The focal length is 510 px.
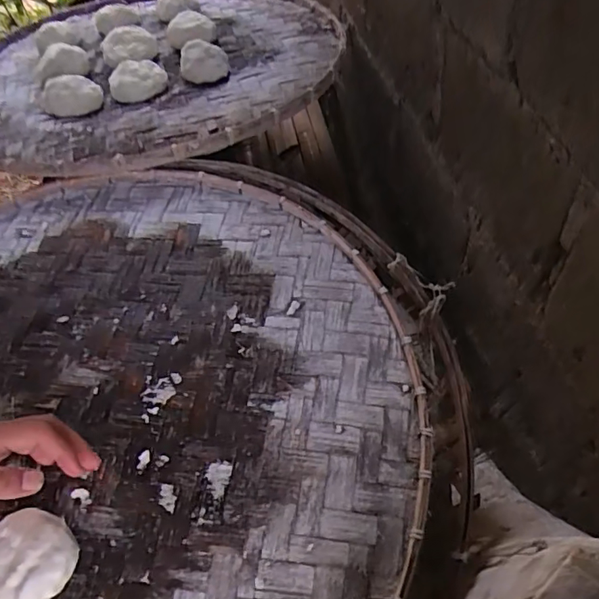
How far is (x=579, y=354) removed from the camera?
0.53 meters

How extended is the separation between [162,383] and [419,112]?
56.0 centimetres

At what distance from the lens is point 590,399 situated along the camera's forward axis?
530 millimetres

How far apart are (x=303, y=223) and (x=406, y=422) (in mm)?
279

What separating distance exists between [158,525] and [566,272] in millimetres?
459

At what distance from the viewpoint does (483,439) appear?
0.84 meters

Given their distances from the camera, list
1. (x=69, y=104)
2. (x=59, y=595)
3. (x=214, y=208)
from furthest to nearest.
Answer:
1. (x=69, y=104)
2. (x=214, y=208)
3. (x=59, y=595)

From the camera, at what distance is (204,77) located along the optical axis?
86.7 centimetres

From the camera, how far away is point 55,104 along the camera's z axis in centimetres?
80.0

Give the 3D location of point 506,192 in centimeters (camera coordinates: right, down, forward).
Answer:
(24.0, -12.4, 61.0)

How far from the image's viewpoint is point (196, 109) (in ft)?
2.64

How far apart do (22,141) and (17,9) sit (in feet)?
4.34

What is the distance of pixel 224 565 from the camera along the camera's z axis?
0.42m

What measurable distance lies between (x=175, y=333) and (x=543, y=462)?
1.602 ft

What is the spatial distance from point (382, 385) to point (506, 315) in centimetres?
24.3

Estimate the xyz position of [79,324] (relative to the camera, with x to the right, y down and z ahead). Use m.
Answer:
(-0.248, 0.028, 0.573)

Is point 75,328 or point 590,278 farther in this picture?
point 75,328

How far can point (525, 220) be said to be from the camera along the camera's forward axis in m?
0.58

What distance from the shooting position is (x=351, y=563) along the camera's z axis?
0.43 meters

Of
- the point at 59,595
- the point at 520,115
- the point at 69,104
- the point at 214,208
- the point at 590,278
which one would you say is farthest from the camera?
the point at 69,104

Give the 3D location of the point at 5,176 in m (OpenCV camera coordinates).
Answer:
(-0.940, -0.392, 1.652)

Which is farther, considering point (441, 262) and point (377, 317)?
point (441, 262)

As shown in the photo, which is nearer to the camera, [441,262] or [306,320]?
[306,320]
